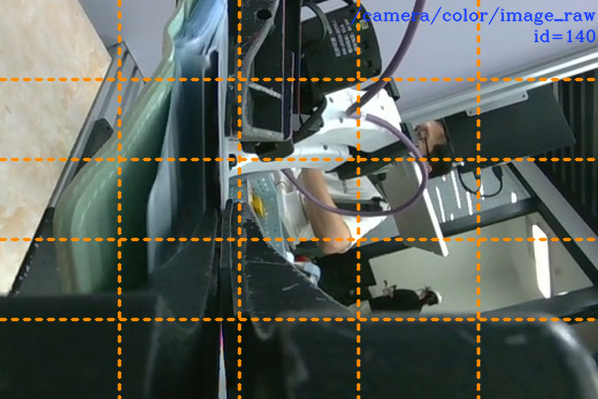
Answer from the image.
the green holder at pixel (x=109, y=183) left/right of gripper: left
